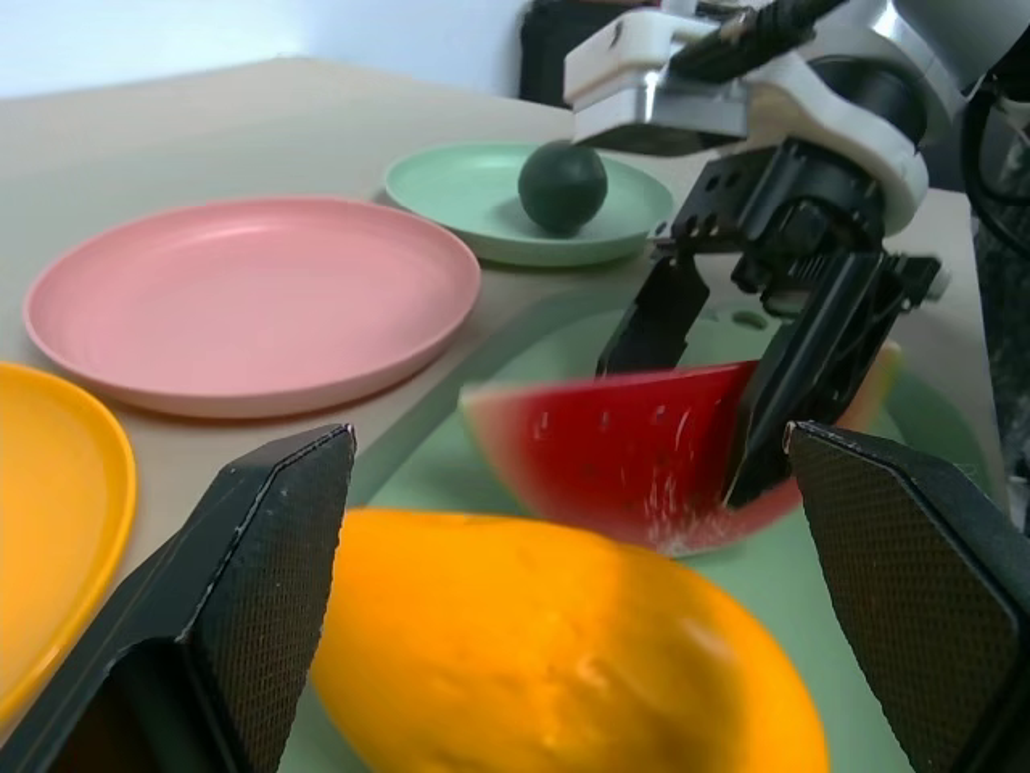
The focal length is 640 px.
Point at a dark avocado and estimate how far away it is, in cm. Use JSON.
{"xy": [564, 181], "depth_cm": 38.5}
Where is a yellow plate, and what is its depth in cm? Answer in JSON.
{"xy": [66, 451], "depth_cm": 21.3}
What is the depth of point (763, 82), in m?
0.171
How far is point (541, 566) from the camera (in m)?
0.121
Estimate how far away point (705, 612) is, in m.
0.118
